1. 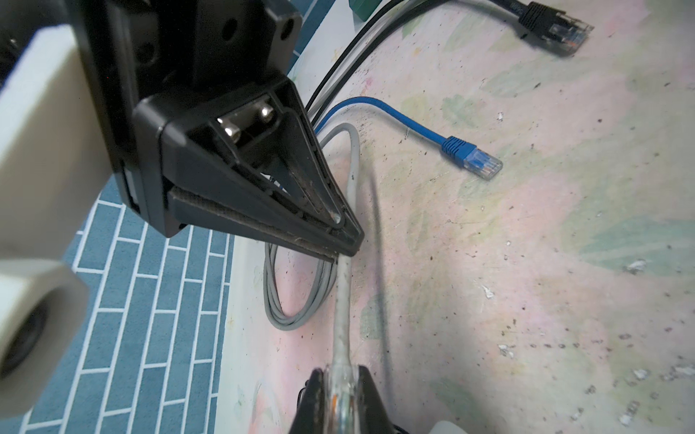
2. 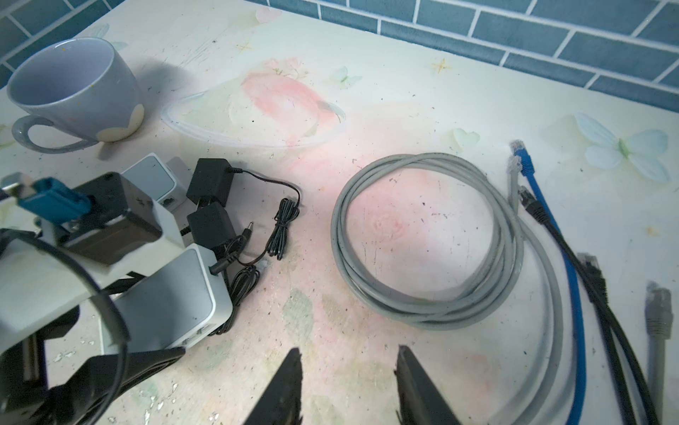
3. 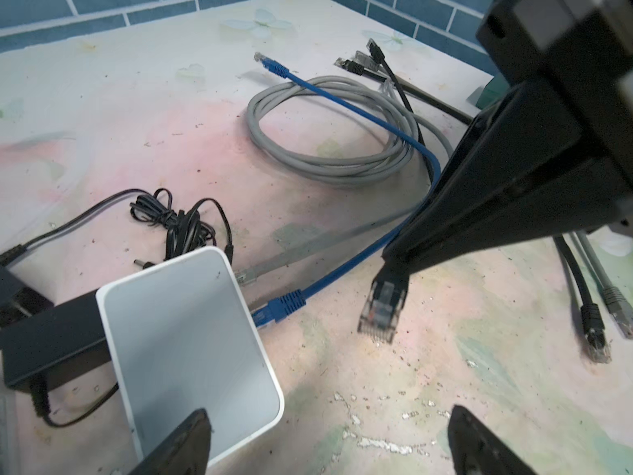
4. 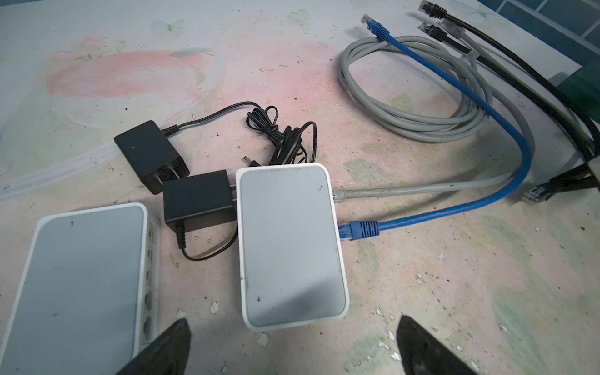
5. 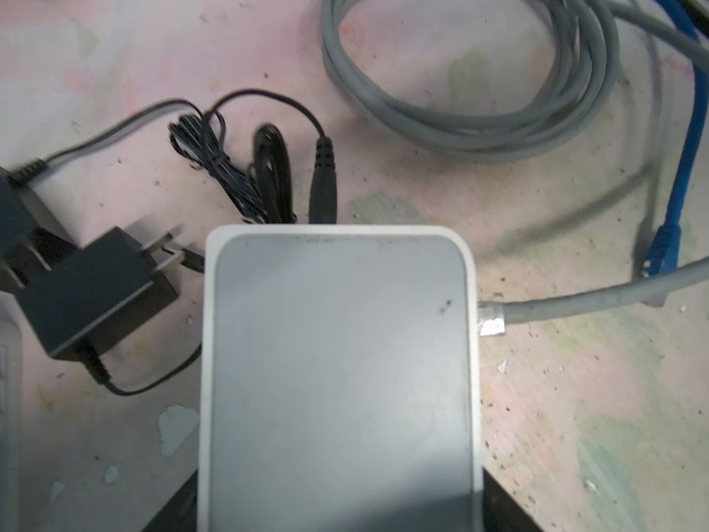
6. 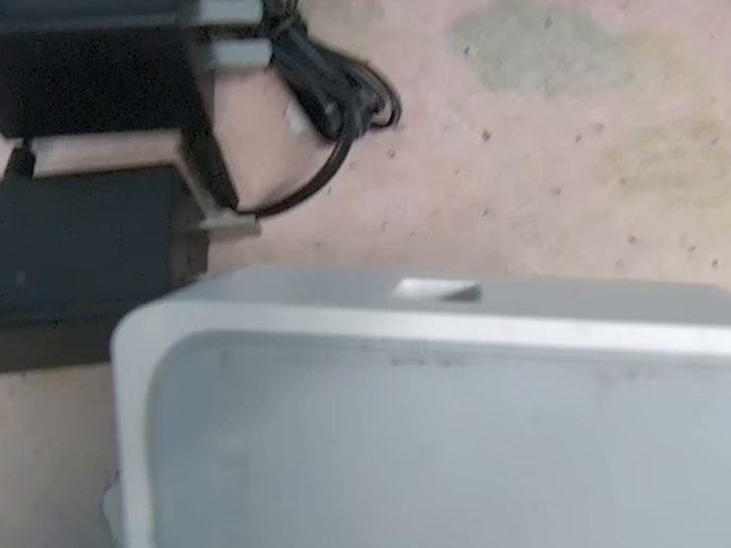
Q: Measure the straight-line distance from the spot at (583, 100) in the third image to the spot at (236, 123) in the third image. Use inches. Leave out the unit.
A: 12.3
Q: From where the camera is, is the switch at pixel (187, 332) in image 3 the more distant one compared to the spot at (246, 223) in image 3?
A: No.
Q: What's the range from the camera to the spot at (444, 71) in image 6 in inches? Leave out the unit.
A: 7.8
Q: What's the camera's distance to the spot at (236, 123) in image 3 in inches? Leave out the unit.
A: 12.9
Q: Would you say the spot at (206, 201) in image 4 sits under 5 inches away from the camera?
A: No.
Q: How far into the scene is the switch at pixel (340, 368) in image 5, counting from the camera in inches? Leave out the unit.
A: 2.9
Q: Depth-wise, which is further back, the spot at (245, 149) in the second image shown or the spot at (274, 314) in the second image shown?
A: spot at (245, 149) in the second image shown
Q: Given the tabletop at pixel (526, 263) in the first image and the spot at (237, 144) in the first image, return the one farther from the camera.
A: tabletop at pixel (526, 263) in the first image
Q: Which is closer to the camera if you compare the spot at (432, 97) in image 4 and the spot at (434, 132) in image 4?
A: spot at (434, 132) in image 4
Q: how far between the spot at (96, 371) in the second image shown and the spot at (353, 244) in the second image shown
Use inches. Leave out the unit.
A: 8.1
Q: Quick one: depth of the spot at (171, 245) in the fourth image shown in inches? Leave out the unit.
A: 6.7
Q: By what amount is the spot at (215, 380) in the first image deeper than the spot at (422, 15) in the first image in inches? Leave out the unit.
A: 10.8
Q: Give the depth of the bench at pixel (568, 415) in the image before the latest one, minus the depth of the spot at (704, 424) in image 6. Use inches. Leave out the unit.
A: 3.6
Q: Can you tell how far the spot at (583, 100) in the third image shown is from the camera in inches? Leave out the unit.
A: 3.0
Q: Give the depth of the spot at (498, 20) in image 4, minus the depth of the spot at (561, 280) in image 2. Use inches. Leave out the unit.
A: 6.3
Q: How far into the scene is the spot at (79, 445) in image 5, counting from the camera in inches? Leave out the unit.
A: 4.9
